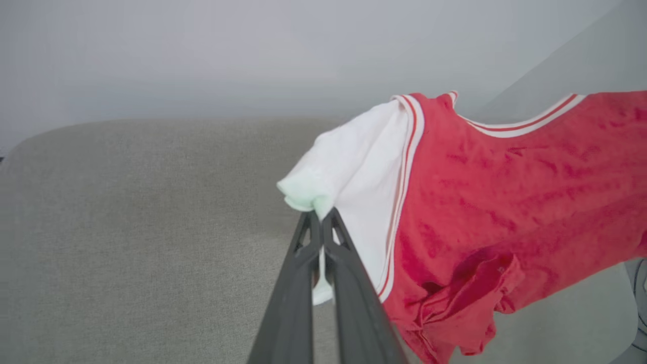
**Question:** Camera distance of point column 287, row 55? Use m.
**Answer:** Around 0.429 m.

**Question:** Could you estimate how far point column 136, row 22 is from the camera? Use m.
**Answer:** Estimated at 0.342 m.

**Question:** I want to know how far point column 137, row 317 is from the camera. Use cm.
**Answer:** Close to 26.1 cm.

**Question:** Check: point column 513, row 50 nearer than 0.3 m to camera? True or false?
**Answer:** False.

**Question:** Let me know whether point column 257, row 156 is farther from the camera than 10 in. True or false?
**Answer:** True.

